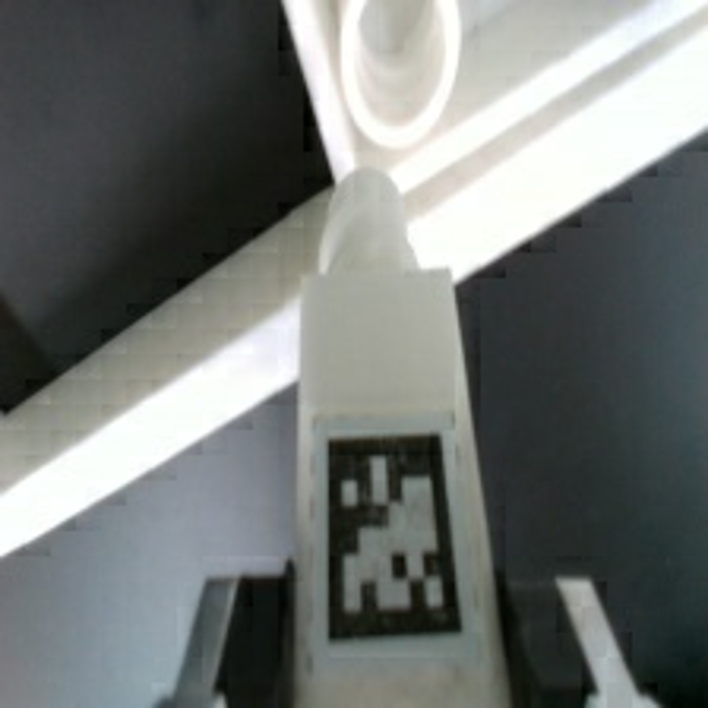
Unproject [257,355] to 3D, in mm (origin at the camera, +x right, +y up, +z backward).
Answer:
(-37, -1, -180)

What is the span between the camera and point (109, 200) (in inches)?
7.36

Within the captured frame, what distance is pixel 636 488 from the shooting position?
0.913 ft

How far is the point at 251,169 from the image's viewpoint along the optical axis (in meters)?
0.184

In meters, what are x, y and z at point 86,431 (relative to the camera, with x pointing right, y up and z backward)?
(-0.107, -0.018, -0.197)

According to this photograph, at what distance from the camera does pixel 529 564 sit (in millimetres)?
305

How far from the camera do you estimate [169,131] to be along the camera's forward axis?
0.176 metres

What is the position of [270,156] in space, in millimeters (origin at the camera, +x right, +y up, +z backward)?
(-32, 39, -182)

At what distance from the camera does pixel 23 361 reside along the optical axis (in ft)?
0.713

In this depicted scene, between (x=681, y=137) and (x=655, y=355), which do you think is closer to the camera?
(x=681, y=137)

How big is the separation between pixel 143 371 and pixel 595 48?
0.169 meters

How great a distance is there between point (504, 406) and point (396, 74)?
4.87 inches

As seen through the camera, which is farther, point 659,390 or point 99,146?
point 659,390

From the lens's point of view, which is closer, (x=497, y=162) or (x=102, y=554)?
(x=497, y=162)

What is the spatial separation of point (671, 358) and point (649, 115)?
11.3 centimetres

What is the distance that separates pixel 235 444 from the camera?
24.8cm

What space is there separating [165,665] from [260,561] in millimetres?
102

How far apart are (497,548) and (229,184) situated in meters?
0.199

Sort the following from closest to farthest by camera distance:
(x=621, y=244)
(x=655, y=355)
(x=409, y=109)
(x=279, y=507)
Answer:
1. (x=409, y=109)
2. (x=621, y=244)
3. (x=655, y=355)
4. (x=279, y=507)

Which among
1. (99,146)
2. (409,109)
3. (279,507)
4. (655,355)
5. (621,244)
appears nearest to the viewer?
(409,109)

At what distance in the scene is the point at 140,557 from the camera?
28.6 cm

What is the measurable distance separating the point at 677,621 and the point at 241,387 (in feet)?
1.064

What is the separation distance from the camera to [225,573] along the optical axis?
11.67 inches
